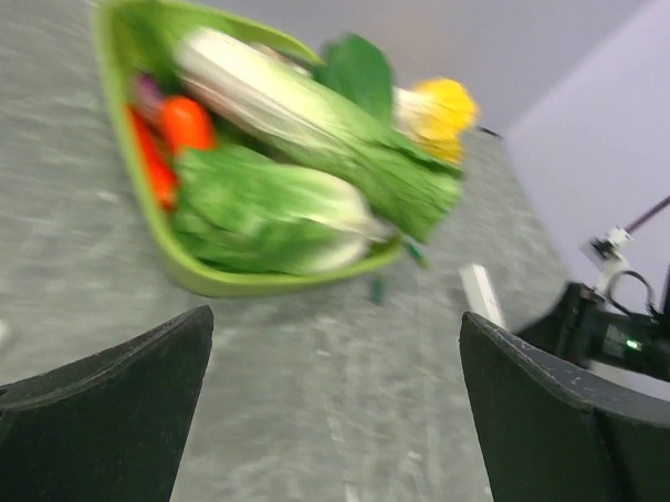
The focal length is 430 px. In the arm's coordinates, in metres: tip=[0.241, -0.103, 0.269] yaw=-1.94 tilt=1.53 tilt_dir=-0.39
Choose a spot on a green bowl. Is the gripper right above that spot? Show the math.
Green bowl: pixel (188, 271)
Spot straight below the gripper: (165, 464)
Gap right in the picture: about -0.032 m, ignoring height (the point only appears right of the landing spot because of the viewpoint)
Gap up in the picture: about 0.123 m
Picture right, in the arm's axes = (cos(yaw), sin(yaw)) = (cos(-1.94), sin(-1.94)) = (-0.361, -0.933)
Picture up, in the arm's axes = (-sin(yaw), cos(yaw)) = (0.933, -0.361)
Move = gap right * picture right + gap up * picture up = -0.032 * (-0.361, -0.933) + 0.123 * (0.933, -0.361) = (0.126, -0.015) m
New position = tip + move = (0.241, -0.103) + (0.126, -0.015) = (0.367, -0.118) m
Length of the move = sqrt(0.126^2 + (-0.015)^2) = 0.127 m
Lined up (within 0.02 m)? 0.127 >= 0.02, so no
